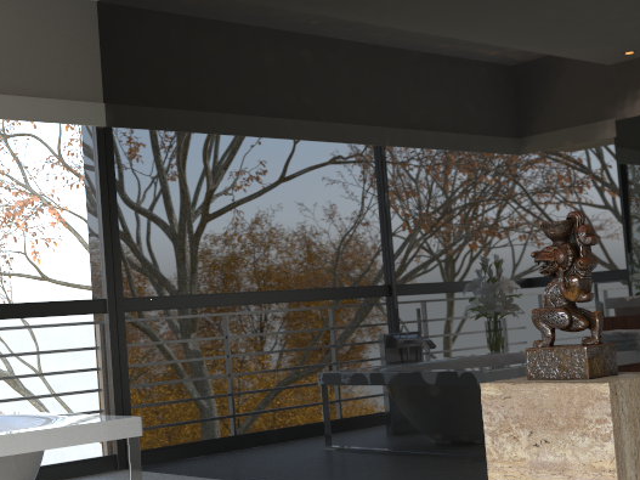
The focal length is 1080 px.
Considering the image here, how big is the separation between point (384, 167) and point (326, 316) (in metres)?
0.82

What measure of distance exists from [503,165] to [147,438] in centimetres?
301

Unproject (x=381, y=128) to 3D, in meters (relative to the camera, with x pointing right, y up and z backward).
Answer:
(0.29, 0.52, -5.13)

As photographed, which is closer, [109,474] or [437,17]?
[437,17]

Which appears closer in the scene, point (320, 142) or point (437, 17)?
point (437, 17)

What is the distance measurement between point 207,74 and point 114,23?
102 cm

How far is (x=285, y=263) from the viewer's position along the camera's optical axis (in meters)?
5.61

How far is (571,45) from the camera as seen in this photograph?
4420mm

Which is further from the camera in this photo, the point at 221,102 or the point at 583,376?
the point at 221,102

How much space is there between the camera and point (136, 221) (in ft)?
21.6

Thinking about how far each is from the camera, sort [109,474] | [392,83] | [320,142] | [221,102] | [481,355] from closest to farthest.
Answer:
[481,355] < [392,83] < [320,142] < [221,102] < [109,474]

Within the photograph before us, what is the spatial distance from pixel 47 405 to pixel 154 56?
3192 mm

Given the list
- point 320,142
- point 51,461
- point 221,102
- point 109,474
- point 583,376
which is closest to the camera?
point 583,376

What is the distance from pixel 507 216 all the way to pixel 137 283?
8.97ft

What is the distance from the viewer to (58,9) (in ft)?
21.9

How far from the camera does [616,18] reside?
4.28 metres

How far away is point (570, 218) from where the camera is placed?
8.32 feet

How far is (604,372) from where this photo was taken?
248 cm

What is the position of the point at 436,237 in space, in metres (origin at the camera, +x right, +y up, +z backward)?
(0.52, 0.01, -4.91)

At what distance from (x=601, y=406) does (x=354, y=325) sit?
9.80ft

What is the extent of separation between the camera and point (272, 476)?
569 cm

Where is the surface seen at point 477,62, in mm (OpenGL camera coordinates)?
(671, 761, -4741)

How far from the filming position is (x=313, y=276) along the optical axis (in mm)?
5462
